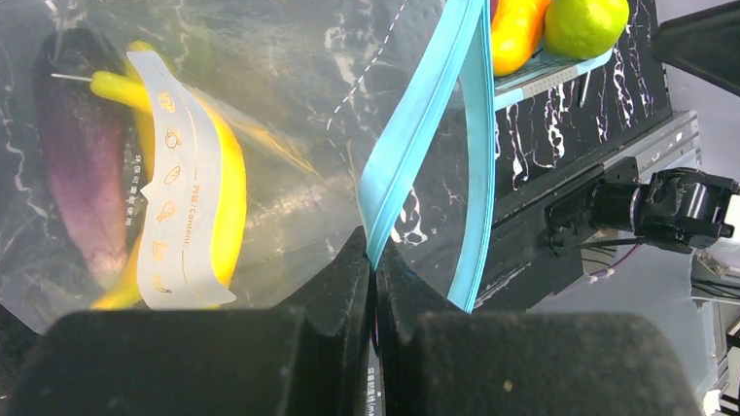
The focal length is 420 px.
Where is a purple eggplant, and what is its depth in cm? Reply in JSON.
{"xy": [81, 120], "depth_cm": 27.0}
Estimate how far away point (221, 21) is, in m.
0.31
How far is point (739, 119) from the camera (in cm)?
64.4
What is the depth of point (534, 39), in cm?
40.6
